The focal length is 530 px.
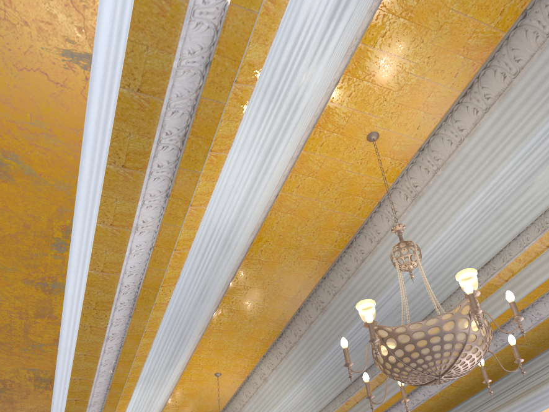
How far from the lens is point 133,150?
9.10ft

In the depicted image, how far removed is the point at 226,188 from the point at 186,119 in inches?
44.2

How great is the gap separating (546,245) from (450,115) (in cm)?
121

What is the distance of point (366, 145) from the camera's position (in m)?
4.40

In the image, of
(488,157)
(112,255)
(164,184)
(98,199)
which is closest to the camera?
(98,199)

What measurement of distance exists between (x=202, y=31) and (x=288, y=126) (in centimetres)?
121

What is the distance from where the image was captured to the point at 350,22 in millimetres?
3218

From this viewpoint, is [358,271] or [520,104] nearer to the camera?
[520,104]

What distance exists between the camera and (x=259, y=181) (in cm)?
389

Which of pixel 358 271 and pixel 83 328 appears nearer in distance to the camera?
pixel 83 328

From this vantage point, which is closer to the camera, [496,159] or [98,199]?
[98,199]

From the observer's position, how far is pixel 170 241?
134 inches

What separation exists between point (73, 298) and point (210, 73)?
50.8 inches

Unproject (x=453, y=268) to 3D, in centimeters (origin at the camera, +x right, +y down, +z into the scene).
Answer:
(157, 54, 470)

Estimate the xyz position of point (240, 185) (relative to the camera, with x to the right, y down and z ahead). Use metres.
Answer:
(-0.24, -0.14, 3.88)

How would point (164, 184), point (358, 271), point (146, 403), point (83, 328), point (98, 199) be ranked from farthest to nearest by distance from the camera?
1. point (146, 403)
2. point (358, 271)
3. point (83, 328)
4. point (164, 184)
5. point (98, 199)

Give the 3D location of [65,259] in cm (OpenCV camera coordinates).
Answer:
(-96, 24, 245)

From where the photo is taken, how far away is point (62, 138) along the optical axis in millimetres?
2006

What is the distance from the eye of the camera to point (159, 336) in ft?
16.5

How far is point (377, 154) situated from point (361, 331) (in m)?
1.95

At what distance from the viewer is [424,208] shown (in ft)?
14.9

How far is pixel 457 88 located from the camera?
414 cm

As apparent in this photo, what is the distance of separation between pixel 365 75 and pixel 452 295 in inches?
81.4
